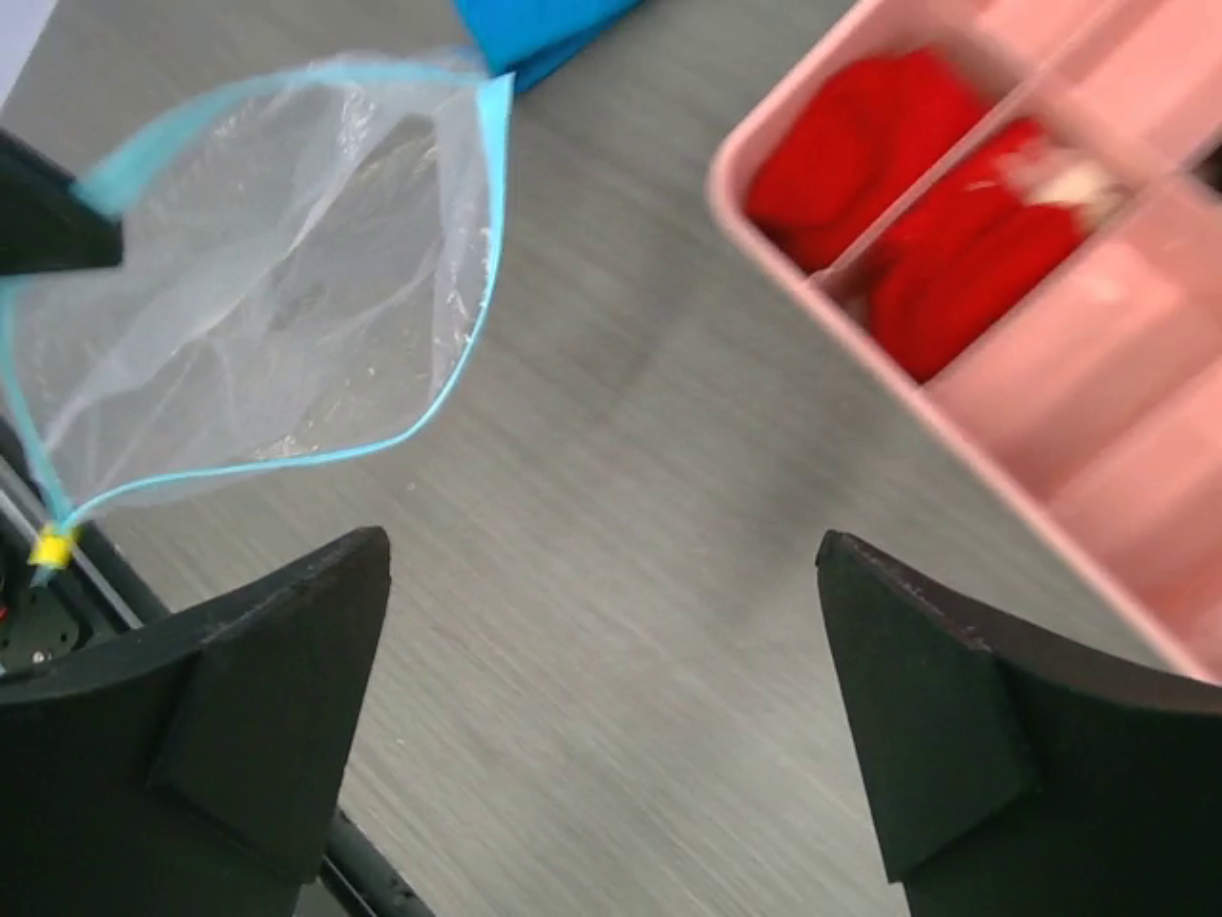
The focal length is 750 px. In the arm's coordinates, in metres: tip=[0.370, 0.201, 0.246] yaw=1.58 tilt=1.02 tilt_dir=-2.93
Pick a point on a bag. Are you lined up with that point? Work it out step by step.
Bag: at (281, 182)
Spot straight below the gripper: (753, 545)
Gap right in the picture ≈ -0.126 m
Gap up in the picture ≈ 0.116 m
Picture right, in the arm's axes = (cos(yaw), sin(yaw)) = (cos(1.58), sin(1.58)) = (-0.009, 1.000)
Picture up, in the arm's axes = (-sin(yaw), cos(yaw)) = (-1.000, -0.009)
Move = gap right × picture right + gap up × picture up = -0.126 × (-0.009, 1.000) + 0.116 × (-1.000, -0.009) = (-0.115, -0.127) m
New position = tip + move = (0.370, 0.201) + (-0.115, -0.127) = (0.255, 0.074) m
Length of the move = √((-0.115)² + (-0.127)²) = 0.171 m
Lined up (within 0.02 m)? 0.171 ≥ 0.02, so no
